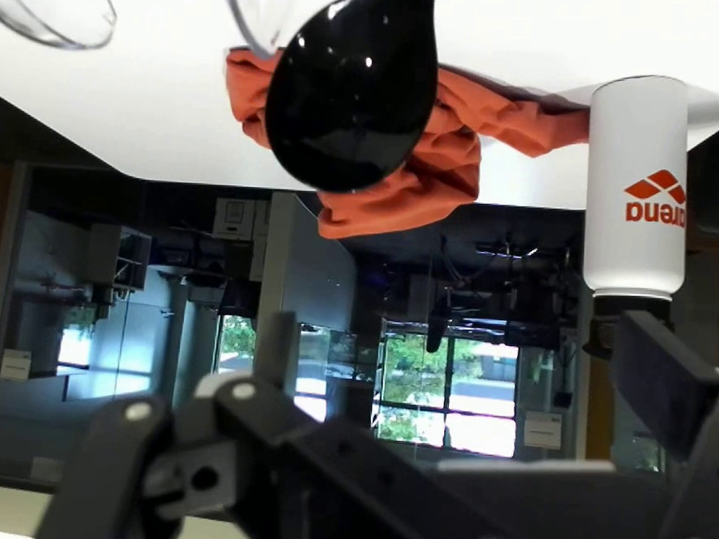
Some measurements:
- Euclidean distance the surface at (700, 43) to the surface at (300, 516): 55 cm.
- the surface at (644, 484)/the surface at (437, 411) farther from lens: The surface at (437, 411).
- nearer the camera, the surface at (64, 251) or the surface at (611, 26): The surface at (611, 26).
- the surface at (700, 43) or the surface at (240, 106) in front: The surface at (700, 43).
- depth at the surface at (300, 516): 10 cm.
